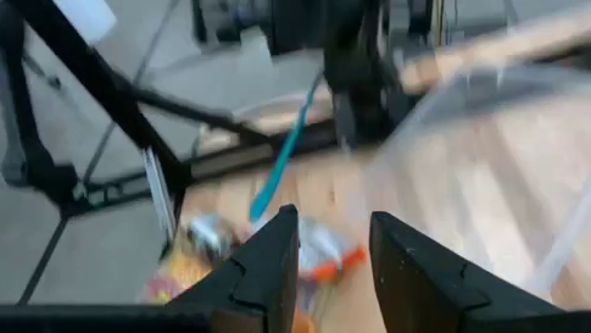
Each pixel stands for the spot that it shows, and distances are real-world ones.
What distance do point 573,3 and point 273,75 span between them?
5.623ft

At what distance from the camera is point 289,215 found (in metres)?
0.10

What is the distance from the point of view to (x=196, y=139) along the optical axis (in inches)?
31.29

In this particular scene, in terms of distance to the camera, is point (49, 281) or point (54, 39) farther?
point (49, 281)

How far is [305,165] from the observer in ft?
2.19

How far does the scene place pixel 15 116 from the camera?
0.64m

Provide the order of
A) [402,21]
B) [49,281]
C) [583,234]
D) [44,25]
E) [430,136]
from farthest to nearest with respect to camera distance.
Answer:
[49,281]
[430,136]
[44,25]
[583,234]
[402,21]

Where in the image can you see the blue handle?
(284, 156)

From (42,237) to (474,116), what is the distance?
2355mm

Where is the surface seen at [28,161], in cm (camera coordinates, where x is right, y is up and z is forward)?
(-45.0, 0.8, 66.5)

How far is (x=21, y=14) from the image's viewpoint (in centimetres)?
48.3

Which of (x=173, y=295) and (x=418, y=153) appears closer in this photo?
(x=173, y=295)

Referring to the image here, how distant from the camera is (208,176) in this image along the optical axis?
28.58 inches

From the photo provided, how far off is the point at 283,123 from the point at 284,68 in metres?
1.90

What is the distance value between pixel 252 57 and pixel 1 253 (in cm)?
194.1

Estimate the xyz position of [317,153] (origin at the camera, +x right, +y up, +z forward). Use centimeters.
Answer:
(3.8, 2.3, 67.6)

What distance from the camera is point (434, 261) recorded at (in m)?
0.07

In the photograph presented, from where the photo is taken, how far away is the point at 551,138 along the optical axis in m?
0.53
